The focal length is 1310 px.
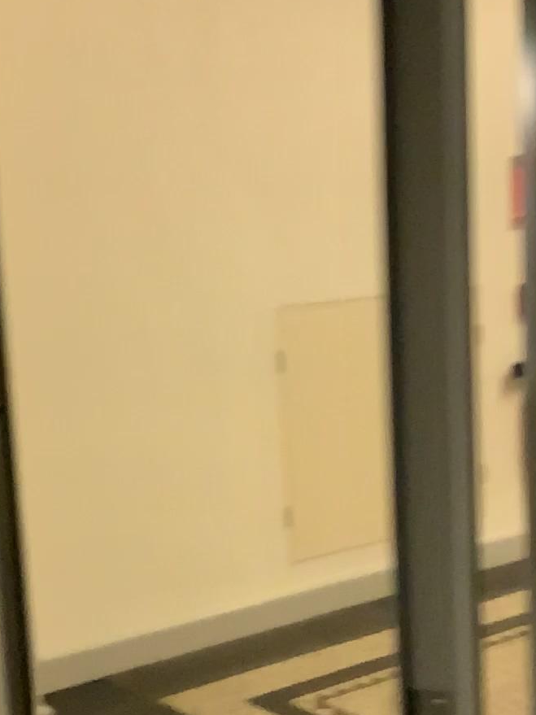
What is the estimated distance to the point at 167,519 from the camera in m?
4.70

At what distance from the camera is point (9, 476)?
331 centimetres

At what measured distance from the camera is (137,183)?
4.55 m

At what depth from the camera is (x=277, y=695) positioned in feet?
13.7

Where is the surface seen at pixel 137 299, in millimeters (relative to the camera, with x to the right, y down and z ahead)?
(-457, -200, 4574)

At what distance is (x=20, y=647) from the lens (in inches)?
129

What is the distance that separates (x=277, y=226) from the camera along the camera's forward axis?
4968 millimetres

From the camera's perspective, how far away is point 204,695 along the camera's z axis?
4.20 meters

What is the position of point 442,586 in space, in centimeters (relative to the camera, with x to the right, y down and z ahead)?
(13, 17, 99)

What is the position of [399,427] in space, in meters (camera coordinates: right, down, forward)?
(0.10, 0.05, 0.99)

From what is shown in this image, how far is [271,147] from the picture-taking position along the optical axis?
4.92m

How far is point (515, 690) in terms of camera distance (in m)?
2.18
